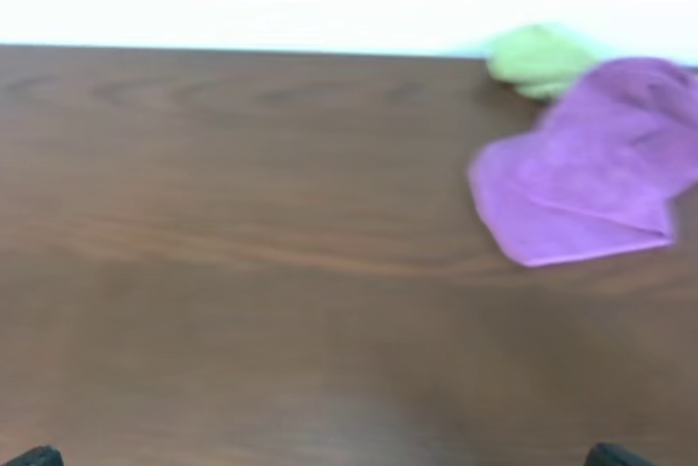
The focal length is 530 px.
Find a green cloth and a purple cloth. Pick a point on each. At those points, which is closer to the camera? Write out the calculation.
Green cloth: at (541, 56), depth ~ 55.6 cm
Purple cloth: at (577, 181), depth ~ 47.3 cm
Compare the depths: 47.3 < 55.6
Closer: purple cloth
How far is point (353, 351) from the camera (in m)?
0.393
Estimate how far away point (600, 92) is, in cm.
48.3
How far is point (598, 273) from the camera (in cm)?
43.2
